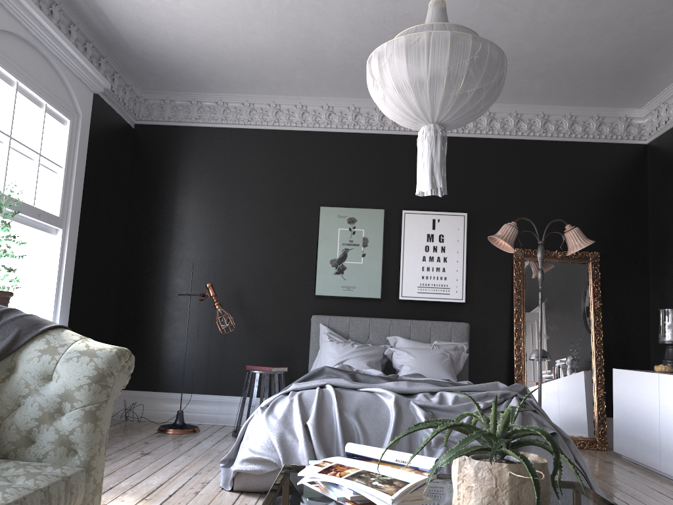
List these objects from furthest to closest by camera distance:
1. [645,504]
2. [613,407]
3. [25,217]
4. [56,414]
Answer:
[613,407]
[25,217]
[645,504]
[56,414]

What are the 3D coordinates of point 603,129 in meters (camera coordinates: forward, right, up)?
(6.92, 3.17, 1.59)

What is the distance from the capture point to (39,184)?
494cm

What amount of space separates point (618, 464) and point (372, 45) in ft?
15.3

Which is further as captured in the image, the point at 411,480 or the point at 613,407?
the point at 613,407

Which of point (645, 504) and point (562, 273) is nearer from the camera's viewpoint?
point (645, 504)

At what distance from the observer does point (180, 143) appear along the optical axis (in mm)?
7097

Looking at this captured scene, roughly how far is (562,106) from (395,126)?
6.51 feet

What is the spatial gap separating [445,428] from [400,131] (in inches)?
232

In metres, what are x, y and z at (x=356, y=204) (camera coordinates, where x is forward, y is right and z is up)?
(6.94, 0.24, 0.71)

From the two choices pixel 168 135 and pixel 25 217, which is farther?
pixel 168 135

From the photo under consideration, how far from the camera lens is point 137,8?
5270mm

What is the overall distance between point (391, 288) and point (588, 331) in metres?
2.26

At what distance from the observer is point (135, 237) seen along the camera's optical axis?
22.8ft

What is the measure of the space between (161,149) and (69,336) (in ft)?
15.2

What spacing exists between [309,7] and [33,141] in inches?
103

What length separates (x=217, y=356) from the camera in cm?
675

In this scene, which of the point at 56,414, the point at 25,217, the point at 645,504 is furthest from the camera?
the point at 25,217

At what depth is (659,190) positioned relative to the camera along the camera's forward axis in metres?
6.59

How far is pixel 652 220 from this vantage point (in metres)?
6.72

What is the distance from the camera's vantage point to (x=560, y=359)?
6.51 metres

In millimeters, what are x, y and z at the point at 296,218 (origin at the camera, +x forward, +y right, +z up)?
(6936, -473, 542)

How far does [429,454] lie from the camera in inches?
149
